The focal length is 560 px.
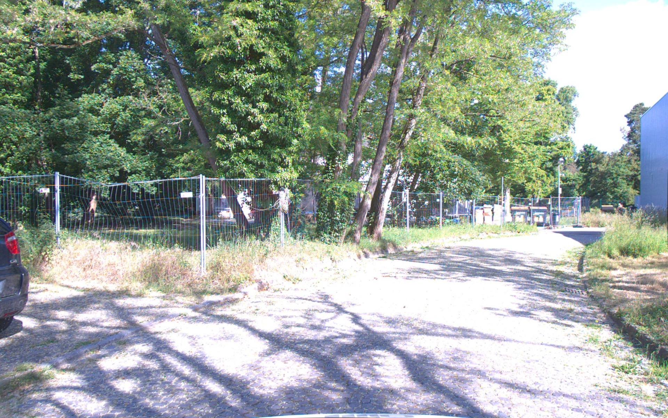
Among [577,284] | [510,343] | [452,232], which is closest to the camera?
[510,343]

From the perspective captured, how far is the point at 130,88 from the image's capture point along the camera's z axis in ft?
108

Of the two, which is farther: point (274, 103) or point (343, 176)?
point (343, 176)

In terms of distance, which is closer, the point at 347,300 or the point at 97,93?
the point at 347,300

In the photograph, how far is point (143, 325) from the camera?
7348 mm

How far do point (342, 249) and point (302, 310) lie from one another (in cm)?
769

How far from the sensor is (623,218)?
18.4 metres

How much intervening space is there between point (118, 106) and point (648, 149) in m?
73.9

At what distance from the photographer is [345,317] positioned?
7.87 meters

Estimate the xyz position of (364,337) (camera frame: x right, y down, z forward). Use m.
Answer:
(0.30, 1.48, 6.64)

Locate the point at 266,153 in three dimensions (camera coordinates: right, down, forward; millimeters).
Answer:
(-1751, -1185, 13487)

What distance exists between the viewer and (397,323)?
743 centimetres

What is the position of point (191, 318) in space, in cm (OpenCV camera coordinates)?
(-210, 153, 798)

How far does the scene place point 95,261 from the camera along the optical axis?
11.4 metres

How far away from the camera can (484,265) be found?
1447cm

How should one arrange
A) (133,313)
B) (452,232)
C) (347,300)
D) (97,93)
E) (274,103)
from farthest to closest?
(97,93) → (452,232) → (274,103) → (347,300) → (133,313)

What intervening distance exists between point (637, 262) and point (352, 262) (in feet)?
24.5

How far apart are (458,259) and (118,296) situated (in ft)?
31.3

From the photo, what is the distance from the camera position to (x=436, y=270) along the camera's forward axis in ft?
43.6

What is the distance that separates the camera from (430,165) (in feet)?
89.8

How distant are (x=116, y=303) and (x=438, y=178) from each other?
20.4 meters

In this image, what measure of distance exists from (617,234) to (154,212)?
2907 cm

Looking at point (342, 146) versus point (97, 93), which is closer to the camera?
point (342, 146)
